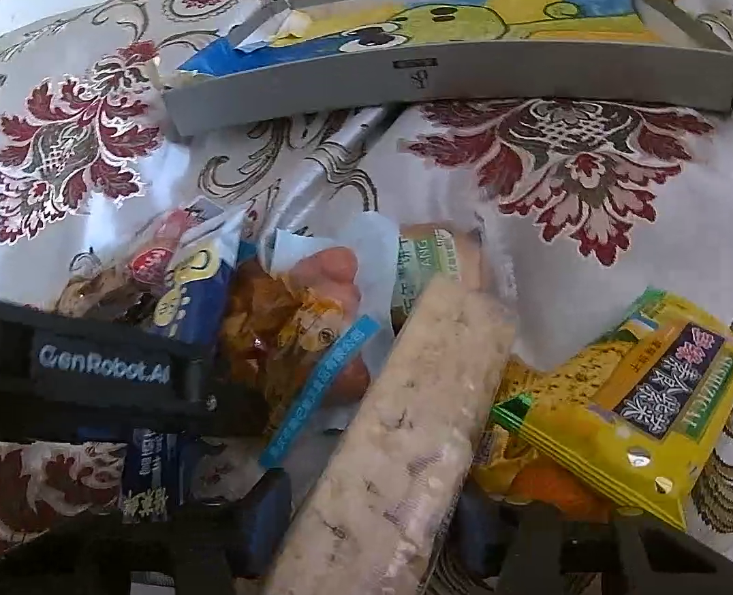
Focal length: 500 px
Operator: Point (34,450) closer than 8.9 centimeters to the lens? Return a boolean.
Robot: False
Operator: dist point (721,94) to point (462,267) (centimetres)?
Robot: 19.0 centimeters
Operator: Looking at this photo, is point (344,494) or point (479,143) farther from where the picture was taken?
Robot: Point (479,143)
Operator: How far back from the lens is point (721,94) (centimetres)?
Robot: 21.5 centimeters
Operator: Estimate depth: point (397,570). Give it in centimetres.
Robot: 9.9 centimeters
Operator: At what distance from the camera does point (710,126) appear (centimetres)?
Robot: 21.5 centimeters
